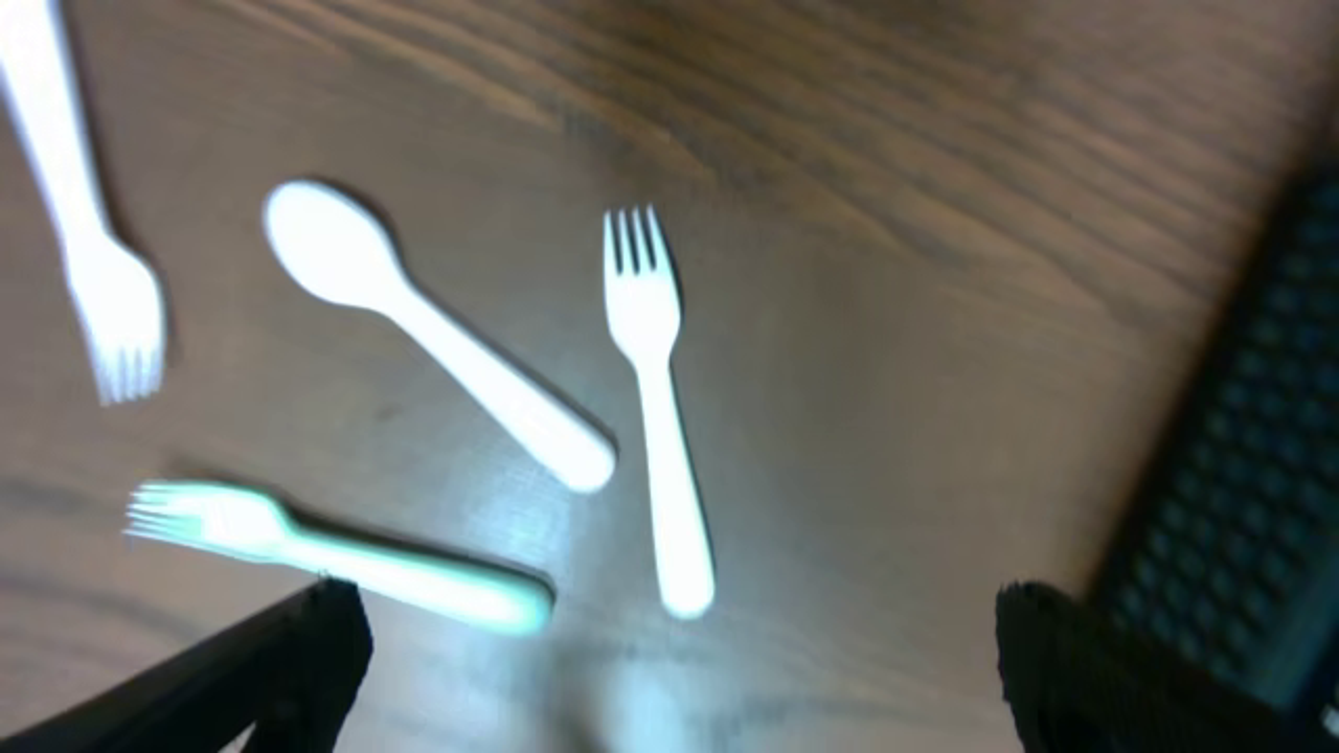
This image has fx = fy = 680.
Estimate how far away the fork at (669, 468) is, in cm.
27.1
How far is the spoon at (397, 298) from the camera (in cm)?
24.7
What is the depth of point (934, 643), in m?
0.29
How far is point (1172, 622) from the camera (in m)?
0.25
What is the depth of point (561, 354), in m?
0.26
